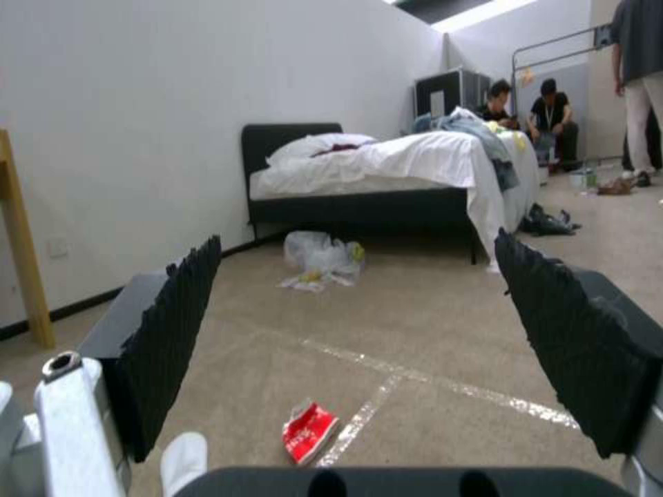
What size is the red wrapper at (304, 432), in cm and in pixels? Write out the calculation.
True span ≈ 14.7 cm
Edges: (289, 456), (321, 407)
Apparent span = sqrt((321 - 289)^2 + (456 - 407)^2) = 59 px
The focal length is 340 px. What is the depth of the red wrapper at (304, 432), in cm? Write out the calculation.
Depth = focal length * true span / apparent span = 340 * 14.7 / 59 = 84.7 cm
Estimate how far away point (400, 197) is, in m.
2.108
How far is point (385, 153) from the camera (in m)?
2.125
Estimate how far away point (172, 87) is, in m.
2.517
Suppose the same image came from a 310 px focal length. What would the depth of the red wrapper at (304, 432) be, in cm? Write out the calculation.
Depth = focal length * true span / apparent span = 310 * 14.7 / 59 = 77.2 cm
